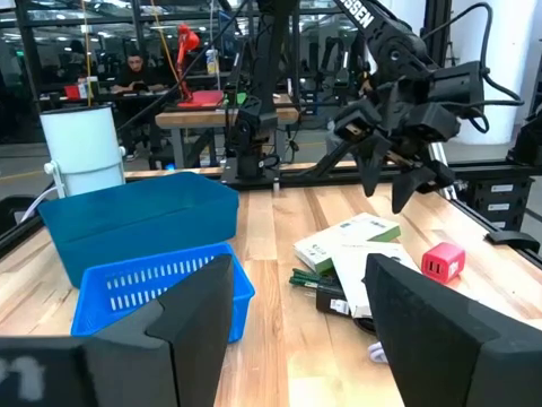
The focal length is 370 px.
Q: Tell me if the point at (460, 334) is farther away than the blue slotted basket seen at (124, 296).
A: No
Q: Tell me if the point at (6, 91) is farther away than the point at (255, 233).
A: Yes
Q: Tell me if the point at (401, 259) is farther away than the point at (114, 96).
A: No
Q: Tell me if the point at (77, 195) is farther away than the point at (14, 35).
A: No
Q: What is the Euclidean distance between the blue slotted basket seen at (124, 296) and the point at (255, 233)?
A: 235 millimeters
